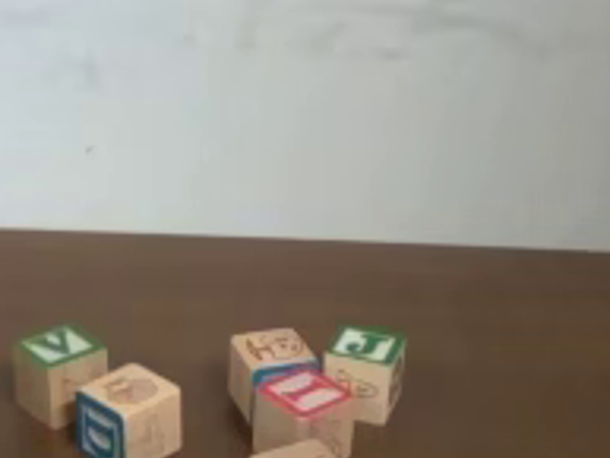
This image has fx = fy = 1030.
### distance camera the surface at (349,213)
62.6 cm.

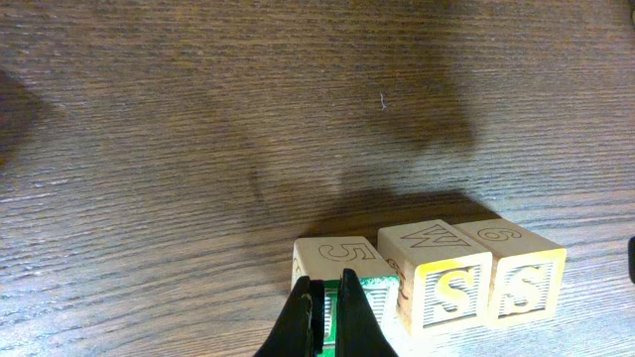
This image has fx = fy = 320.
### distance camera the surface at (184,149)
10.9 cm.

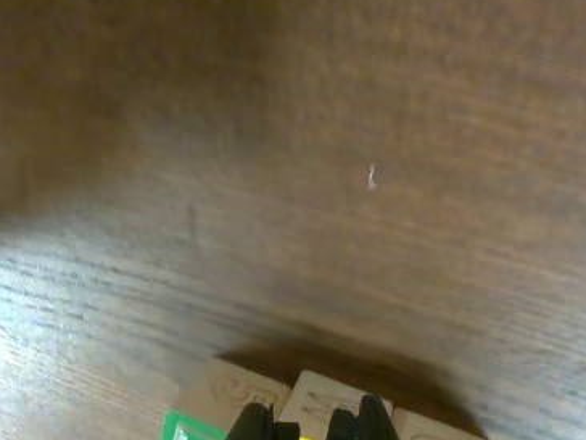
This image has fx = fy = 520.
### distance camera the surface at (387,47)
13.4 cm.

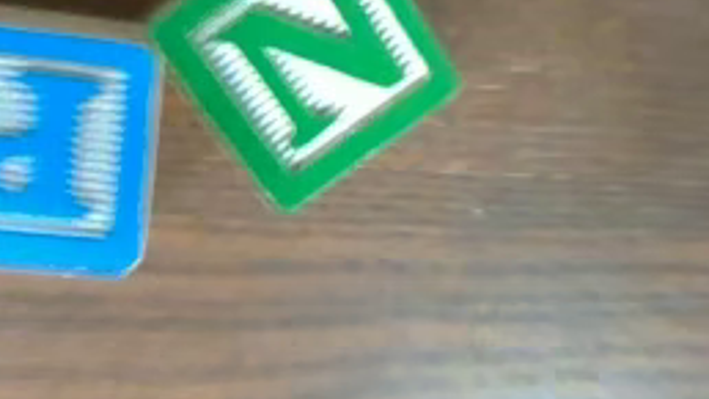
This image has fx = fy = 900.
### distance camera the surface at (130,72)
11.1 cm.

